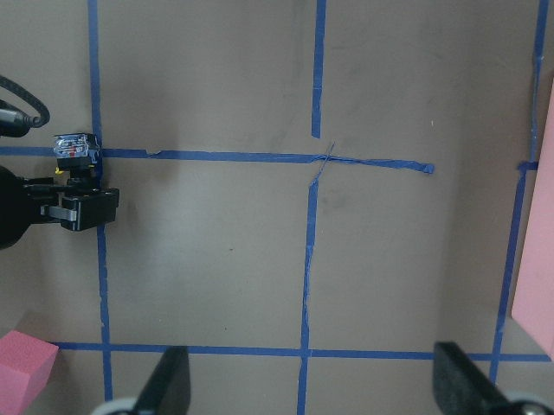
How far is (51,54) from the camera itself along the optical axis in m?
0.434

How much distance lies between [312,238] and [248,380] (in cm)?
19.9

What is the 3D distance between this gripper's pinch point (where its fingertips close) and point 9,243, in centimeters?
27.7

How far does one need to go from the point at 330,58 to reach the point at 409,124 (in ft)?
0.377

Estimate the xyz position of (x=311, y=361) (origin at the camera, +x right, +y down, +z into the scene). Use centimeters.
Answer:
(4.1, 19.0, 49.7)

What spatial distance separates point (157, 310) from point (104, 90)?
0.262 meters

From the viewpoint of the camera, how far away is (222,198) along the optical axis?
0.462 m

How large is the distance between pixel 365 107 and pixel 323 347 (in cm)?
29.0

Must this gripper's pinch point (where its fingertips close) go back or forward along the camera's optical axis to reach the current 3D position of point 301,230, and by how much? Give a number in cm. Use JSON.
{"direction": "forward", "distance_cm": 30.8}

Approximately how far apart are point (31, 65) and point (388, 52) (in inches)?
15.30

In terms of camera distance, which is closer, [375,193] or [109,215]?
[109,215]

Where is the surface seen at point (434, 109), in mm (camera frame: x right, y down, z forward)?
(173, -111, 446)

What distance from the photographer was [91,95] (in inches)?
17.40

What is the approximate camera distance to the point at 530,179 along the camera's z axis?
45.9 cm

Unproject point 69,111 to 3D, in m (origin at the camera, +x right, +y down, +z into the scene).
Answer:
(-0.231, -0.108, 0.446)

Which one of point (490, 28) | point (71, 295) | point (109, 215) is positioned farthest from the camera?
point (71, 295)

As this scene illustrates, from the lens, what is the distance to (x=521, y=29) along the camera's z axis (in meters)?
0.432

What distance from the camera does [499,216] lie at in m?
0.467

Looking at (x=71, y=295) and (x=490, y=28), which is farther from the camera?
(x=71, y=295)

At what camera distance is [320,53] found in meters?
0.435

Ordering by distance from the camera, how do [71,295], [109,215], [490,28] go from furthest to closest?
1. [71,295]
2. [490,28]
3. [109,215]

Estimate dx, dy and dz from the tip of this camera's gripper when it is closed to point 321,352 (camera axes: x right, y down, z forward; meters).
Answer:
(0.042, 0.119, 0.335)

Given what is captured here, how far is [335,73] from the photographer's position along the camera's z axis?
0.439 metres

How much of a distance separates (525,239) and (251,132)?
0.343m

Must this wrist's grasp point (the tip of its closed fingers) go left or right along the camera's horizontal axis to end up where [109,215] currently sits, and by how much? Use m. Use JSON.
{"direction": "left", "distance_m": 0.180}

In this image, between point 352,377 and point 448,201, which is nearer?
point 448,201

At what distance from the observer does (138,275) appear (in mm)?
478
